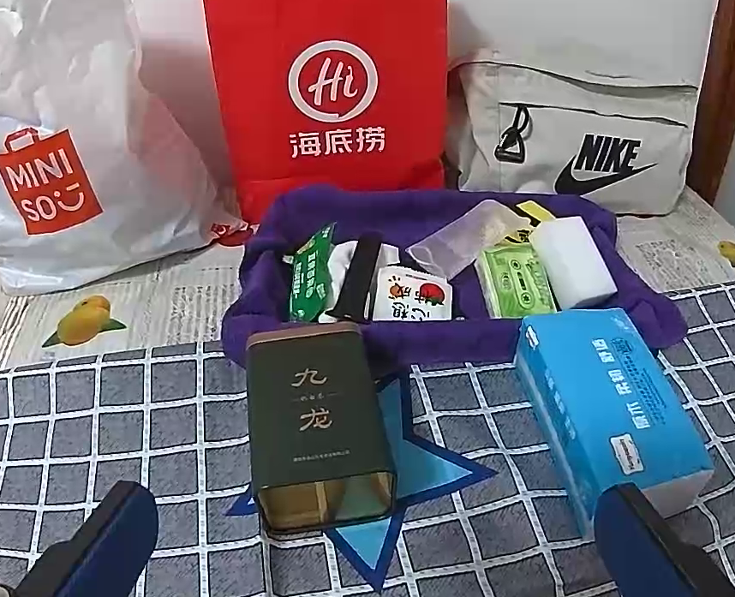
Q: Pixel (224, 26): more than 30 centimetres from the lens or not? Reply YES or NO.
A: YES
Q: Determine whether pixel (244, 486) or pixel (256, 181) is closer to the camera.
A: Pixel (244, 486)
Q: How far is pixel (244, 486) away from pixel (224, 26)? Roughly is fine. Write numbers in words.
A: Thirty-nine centimetres
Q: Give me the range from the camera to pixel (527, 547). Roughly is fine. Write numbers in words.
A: Twenty-eight centimetres
